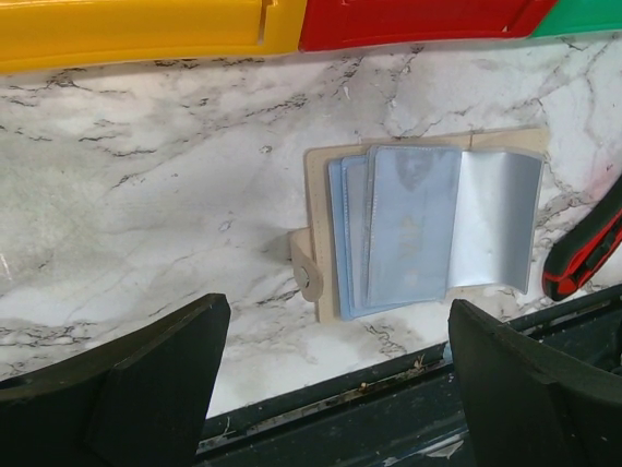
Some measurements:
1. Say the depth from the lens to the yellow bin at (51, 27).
About 13.3 cm.
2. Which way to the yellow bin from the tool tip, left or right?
Left.
